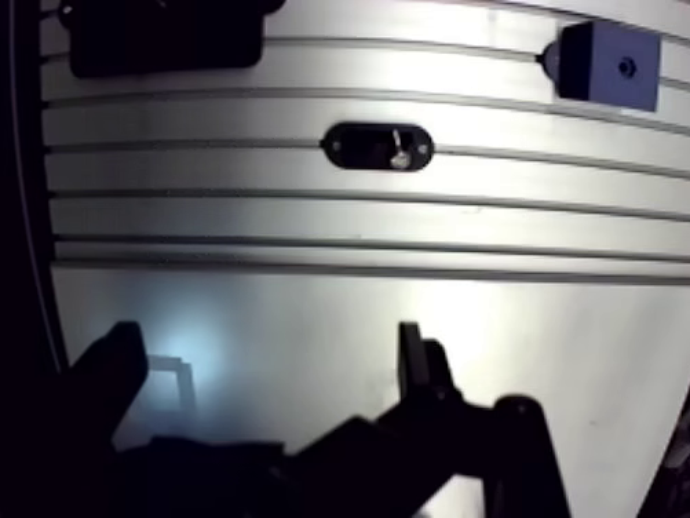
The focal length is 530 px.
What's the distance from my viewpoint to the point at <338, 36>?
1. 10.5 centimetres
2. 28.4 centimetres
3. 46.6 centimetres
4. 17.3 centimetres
3.
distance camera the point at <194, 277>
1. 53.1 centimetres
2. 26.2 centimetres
1.
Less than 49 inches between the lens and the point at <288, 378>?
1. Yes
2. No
1.
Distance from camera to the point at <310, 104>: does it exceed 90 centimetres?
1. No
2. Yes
1.
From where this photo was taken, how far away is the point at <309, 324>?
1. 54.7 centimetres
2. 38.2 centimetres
1.
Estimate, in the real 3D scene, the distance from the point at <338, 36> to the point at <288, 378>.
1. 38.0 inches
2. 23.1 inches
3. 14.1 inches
3.
